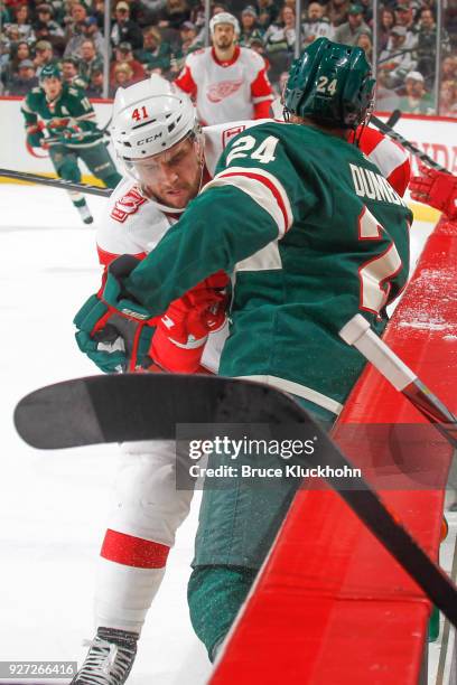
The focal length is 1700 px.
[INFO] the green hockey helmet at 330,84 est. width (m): 0.22
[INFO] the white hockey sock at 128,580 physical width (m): 0.16
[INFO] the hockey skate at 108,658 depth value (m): 4.36
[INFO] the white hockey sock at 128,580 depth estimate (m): 4.35
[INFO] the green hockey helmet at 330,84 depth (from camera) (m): 4.38
